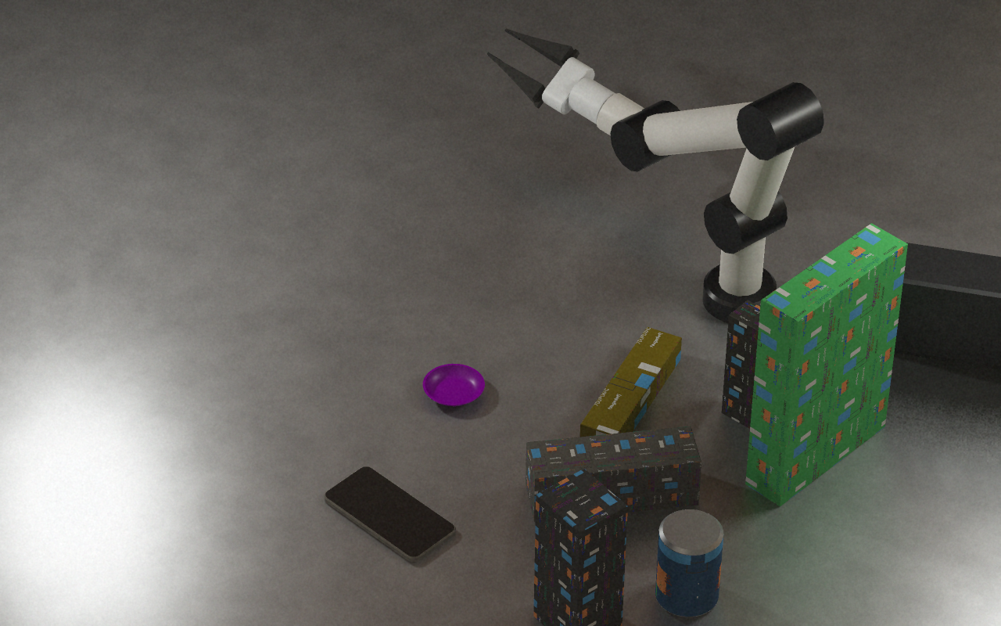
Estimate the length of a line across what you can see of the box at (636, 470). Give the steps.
Physical span ≈ 21.1 cm
Opposite edges: (525, 482), (701, 464)
Span in pixels = sqrt((701 - 525)^2 + (482 - 464)^2) = 177 px
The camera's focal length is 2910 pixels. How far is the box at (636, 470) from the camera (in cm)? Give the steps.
Distance = focal length * physical span / span in pixels = 2910 * 21.1 / 177 = 346.9 cm
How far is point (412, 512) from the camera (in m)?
3.50
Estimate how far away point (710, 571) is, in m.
3.34
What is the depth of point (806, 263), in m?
3.87
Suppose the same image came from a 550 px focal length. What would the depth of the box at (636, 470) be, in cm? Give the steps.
Distance = focal length * physical span / span in pixels = 550 * 21.1 / 177 = 65.6 cm
